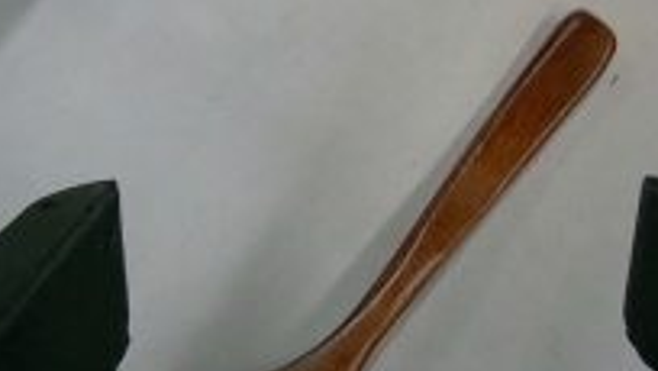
Q: Could you estimate how far the spot at pixel (456, 340) is from the camera? Answer in a sentence.
A: Looking through the camera, the spot at pixel (456, 340) is about 16.4 centimetres away.
Q: Could you estimate how far the spot at pixel (143, 53) is from the camera? Answer in a sentence.
A: Looking through the camera, the spot at pixel (143, 53) is about 16.8 centimetres away.
Q: Could you estimate how far the wooden spoon at (349, 350) is from the camera? Answer in a sentence.
A: Looking through the camera, the wooden spoon at (349, 350) is about 15.3 centimetres away.
Q: Could you estimate how far the spot at pixel (266, 159) is from the camera? Answer in a sentence.
A: Looking through the camera, the spot at pixel (266, 159) is about 16.7 centimetres away.
Q: Could you estimate how far the spot at pixel (295, 4) is from the camera? Answer in a sentence.
A: Looking through the camera, the spot at pixel (295, 4) is about 17.5 centimetres away.
